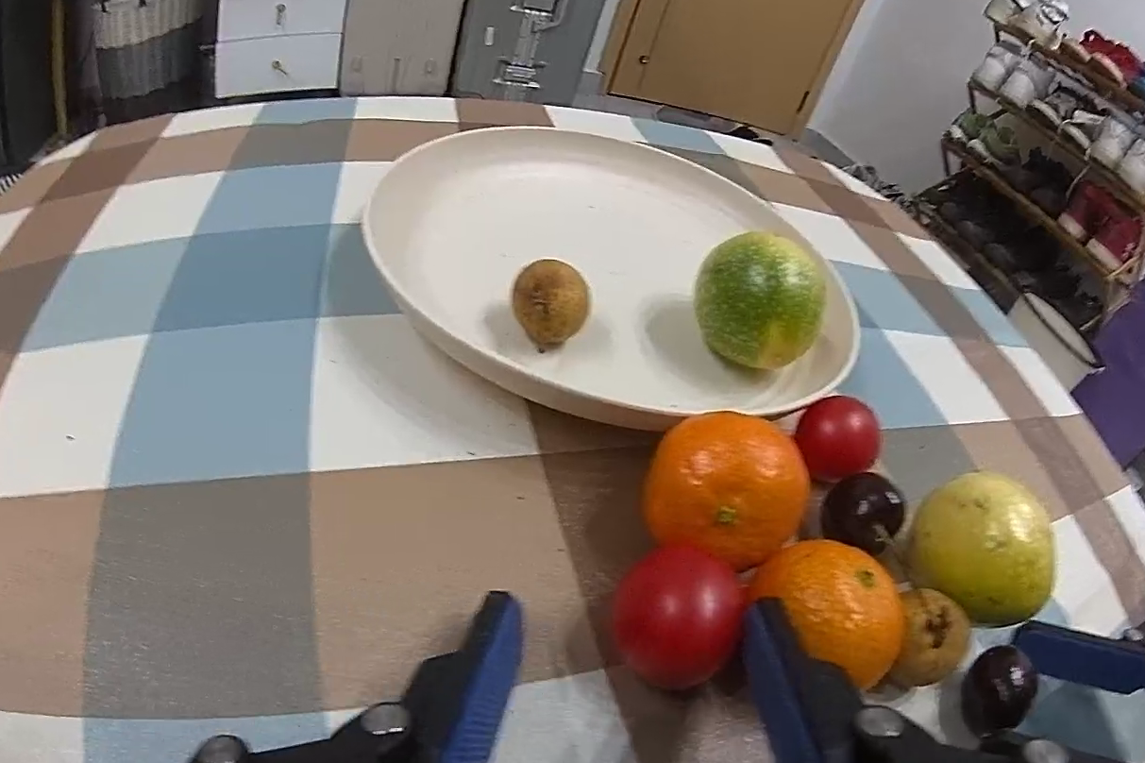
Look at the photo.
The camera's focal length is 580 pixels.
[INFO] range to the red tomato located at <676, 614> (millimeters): 115
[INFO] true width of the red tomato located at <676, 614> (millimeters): 30
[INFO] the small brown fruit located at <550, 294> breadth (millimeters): 25
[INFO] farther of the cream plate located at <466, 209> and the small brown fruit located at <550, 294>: cream plate
